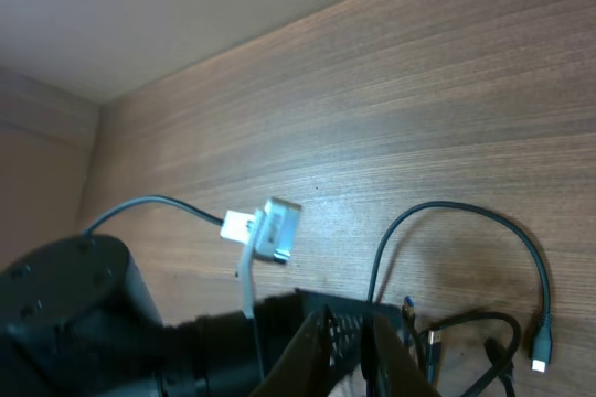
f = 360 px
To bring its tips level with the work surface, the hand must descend twenty-six centimetres.
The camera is thirty-four centimetres above the work surface.
